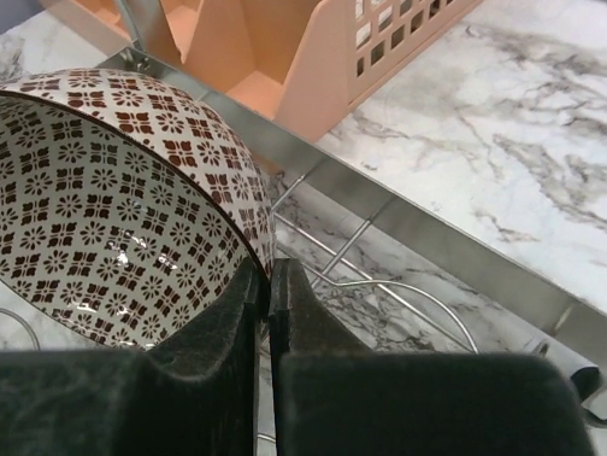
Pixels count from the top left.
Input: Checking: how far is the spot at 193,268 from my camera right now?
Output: About 18.5 centimeters
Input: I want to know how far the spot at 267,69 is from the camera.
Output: About 32.8 centimeters
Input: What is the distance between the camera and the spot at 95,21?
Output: About 33.6 centimeters
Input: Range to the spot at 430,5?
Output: About 32.1 centimeters
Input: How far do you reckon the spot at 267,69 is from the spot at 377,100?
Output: About 8.0 centimeters
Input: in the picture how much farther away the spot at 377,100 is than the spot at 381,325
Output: About 8.2 centimeters
